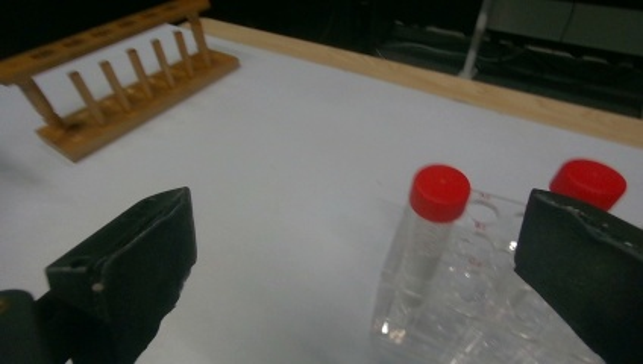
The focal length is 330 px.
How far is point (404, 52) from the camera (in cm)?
187.3
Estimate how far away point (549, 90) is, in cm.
153.4
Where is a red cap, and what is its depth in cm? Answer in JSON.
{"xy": [586, 181], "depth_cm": 11.8}
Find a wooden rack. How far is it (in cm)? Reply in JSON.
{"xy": [81, 132], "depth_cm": 34.1}
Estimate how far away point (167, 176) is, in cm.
31.3
